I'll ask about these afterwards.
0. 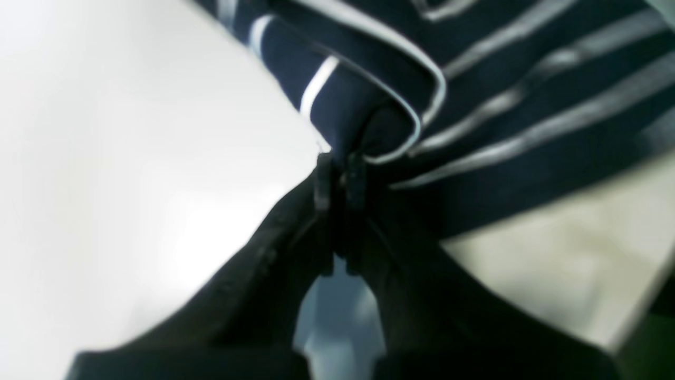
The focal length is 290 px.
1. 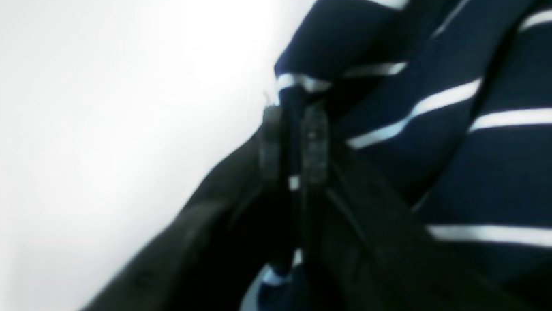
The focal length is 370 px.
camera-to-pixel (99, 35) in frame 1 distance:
132mm
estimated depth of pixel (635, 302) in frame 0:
129mm
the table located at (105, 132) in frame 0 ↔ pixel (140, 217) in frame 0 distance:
41mm
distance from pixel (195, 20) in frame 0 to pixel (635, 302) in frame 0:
242mm
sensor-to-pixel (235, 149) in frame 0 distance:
128mm
